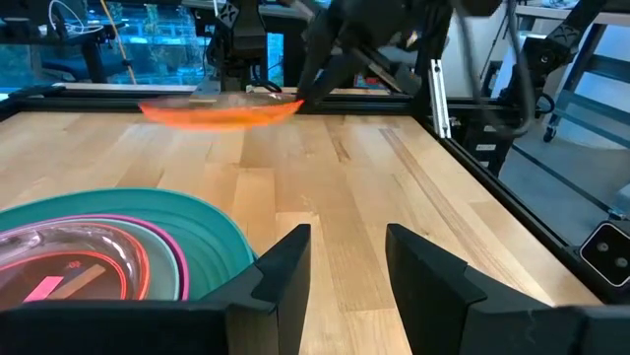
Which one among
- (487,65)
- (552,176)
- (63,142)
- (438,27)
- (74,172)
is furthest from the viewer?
(487,65)

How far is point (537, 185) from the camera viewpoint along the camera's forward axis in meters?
2.096

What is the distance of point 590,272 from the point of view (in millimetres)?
294

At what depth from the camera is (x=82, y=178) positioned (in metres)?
0.386

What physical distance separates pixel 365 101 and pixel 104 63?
1.901 metres

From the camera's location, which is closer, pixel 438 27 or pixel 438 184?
pixel 438 184

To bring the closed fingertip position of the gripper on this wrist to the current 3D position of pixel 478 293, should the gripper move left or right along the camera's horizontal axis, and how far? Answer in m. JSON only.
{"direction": "right", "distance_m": 0.021}

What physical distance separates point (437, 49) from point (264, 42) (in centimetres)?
31.7

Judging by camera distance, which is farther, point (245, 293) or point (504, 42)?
point (504, 42)

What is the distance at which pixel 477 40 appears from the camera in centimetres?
307.2

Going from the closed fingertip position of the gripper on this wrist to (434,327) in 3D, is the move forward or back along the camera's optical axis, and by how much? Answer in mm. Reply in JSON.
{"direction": "back", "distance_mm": 38}

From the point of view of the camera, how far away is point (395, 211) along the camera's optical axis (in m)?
0.375

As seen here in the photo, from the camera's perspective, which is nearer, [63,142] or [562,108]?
[63,142]

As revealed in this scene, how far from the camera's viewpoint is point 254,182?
1.334 ft

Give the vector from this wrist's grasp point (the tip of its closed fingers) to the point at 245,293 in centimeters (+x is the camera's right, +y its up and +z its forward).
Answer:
(-2.4, -0.2, -4.9)

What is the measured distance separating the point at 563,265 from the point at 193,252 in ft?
1.162

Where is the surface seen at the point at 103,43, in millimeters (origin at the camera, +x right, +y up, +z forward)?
(-1247, 796, 1836)

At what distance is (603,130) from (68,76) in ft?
13.078

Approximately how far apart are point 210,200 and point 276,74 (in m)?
0.708

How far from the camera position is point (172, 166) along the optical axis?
42.6 cm

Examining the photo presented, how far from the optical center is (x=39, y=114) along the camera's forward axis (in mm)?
539

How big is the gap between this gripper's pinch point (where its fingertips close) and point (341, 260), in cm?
20.2

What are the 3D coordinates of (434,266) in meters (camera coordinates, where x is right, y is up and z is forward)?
(0.027, -0.020, 0.073)

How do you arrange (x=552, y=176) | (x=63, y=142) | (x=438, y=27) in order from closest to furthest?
(x=63, y=142) → (x=438, y=27) → (x=552, y=176)

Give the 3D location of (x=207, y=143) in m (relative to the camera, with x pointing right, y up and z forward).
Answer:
(-0.170, 0.057, 0.490)

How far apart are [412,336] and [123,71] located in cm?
248.4

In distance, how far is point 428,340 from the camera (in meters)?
0.074
